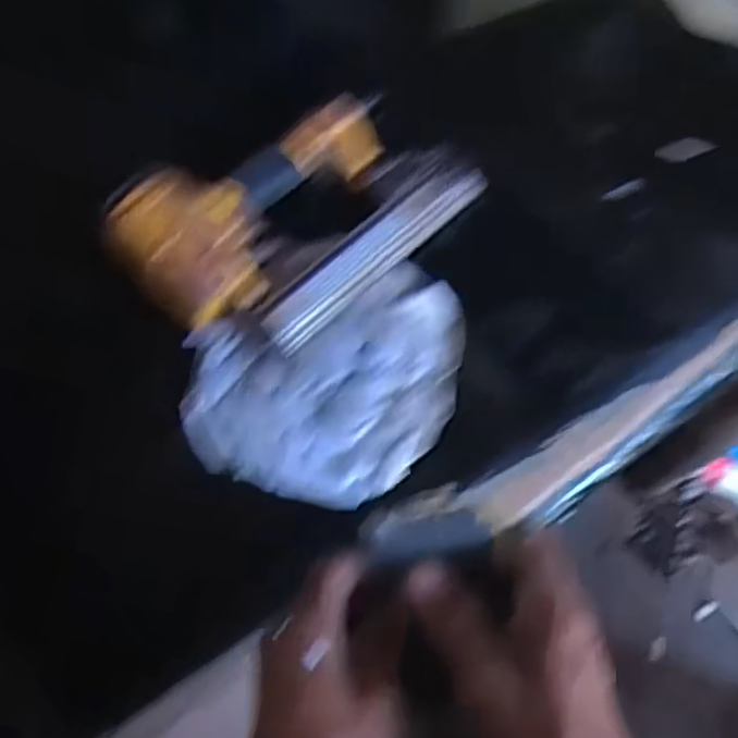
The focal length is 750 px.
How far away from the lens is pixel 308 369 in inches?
20.50

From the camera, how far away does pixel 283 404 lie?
0.51m

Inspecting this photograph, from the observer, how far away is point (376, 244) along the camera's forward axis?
0.55 m

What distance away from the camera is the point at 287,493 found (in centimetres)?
49.4

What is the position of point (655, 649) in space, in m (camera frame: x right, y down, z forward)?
(0.458, 0.447, 1.195)

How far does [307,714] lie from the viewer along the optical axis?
0.29m

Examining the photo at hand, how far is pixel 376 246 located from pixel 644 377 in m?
0.22

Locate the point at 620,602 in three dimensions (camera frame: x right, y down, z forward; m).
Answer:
(0.410, 0.380, 1.219)

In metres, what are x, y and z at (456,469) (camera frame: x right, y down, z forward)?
(0.060, 0.069, 0.513)

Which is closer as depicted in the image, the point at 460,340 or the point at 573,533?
the point at 460,340

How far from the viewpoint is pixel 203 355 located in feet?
1.73

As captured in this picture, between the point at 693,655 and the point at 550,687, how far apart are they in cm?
106.8

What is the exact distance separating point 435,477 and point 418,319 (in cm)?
11.6

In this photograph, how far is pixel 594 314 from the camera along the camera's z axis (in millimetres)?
548

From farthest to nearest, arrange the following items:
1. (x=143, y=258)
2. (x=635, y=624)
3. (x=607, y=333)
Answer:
(x=635, y=624) > (x=607, y=333) > (x=143, y=258)

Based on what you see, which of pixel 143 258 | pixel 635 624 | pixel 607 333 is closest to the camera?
pixel 143 258

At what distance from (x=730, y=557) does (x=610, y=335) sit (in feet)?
2.94

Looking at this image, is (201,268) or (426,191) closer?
(201,268)

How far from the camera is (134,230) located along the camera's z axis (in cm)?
49.1

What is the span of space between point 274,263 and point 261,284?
24mm

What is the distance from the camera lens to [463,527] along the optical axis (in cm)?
32.0

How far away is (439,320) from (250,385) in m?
0.14
